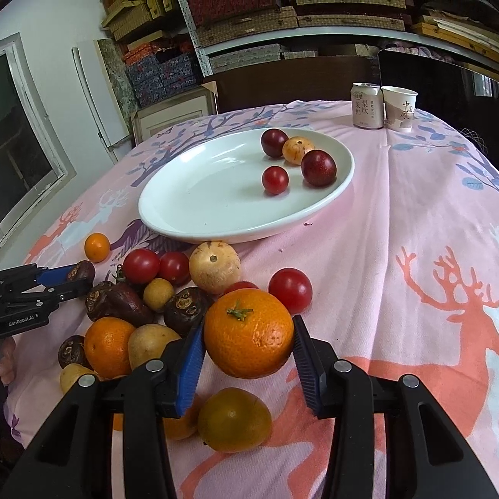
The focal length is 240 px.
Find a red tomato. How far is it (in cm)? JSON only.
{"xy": [289, 285], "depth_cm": 14.8}
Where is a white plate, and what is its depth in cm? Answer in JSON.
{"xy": [209, 194], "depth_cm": 28.3}
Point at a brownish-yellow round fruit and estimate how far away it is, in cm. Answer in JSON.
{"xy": [234, 422], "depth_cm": 9.3}
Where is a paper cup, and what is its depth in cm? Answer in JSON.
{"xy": [400, 101], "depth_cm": 28.4}
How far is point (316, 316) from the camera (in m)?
0.151
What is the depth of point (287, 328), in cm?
10.5
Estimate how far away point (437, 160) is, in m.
0.234
